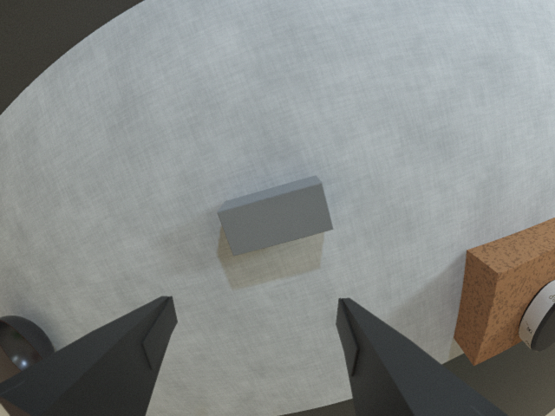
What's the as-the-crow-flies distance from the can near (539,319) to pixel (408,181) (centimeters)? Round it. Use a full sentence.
The Euclidean distance from the can near (539,319) to pixel (408,181) measures 22 cm.
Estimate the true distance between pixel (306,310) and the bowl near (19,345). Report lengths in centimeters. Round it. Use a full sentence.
The segment joining pixel (306,310) and the bowl near (19,345) has a length of 48 cm.
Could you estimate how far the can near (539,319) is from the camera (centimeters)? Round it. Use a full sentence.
The camera is separated from the can near (539,319) by 18 cm.
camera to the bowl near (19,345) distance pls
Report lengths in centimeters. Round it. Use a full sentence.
The distance from the camera to the bowl near (19,345) is 28 cm.
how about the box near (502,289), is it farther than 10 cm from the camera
yes
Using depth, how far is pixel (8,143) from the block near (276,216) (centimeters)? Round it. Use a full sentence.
The estimated distance from the block near (276,216) to pixel (8,143) is 33 cm.
